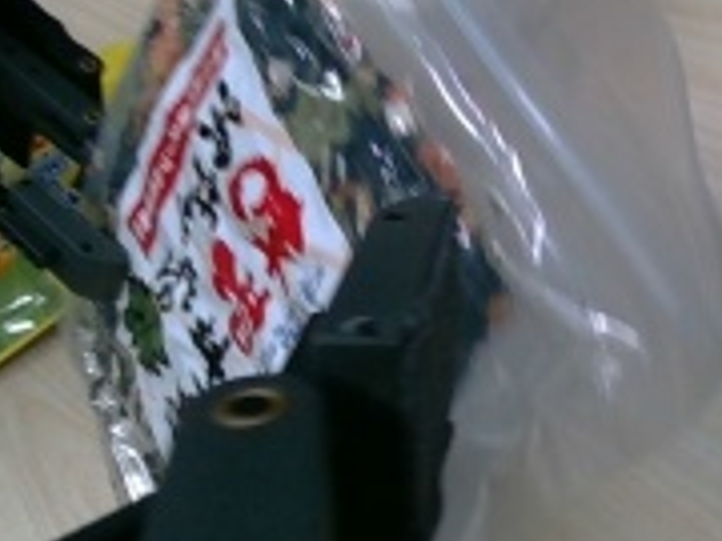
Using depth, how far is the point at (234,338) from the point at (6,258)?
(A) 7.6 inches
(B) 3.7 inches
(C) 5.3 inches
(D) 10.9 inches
(A)
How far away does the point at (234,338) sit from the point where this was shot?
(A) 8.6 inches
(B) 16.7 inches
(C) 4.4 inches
(A)
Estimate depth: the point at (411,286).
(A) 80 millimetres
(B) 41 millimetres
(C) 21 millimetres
(A)
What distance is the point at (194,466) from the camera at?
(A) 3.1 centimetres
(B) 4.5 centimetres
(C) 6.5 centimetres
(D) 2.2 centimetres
(C)
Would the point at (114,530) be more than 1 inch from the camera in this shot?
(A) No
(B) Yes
(B)
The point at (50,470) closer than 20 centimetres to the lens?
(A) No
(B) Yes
(A)
